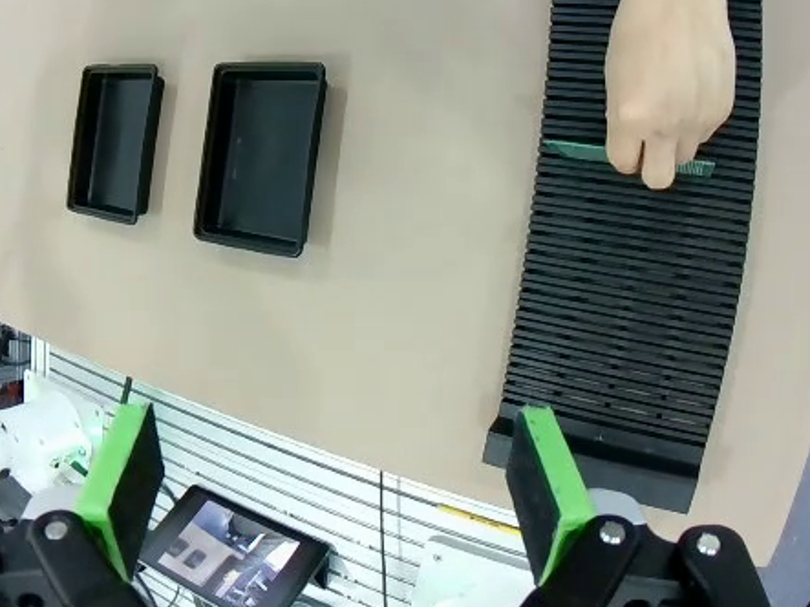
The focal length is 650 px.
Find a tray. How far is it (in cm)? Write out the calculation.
Position in the image: (266, 108)
Opposite edges: (248, 249), (272, 62)
Size in pixels = sqrt((272 - 248)^2 + (249 - 62)^2) = 189 px
Physical size: about 19.1 cm
Depth = focal length * physical size / size in pixels = 650 * 19.1 / 189 = 65.7 cm
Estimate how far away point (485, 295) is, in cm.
55.9
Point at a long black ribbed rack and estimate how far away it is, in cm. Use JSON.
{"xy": [631, 267], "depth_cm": 47.2}
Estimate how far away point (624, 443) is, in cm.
47.2
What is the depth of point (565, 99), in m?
0.50
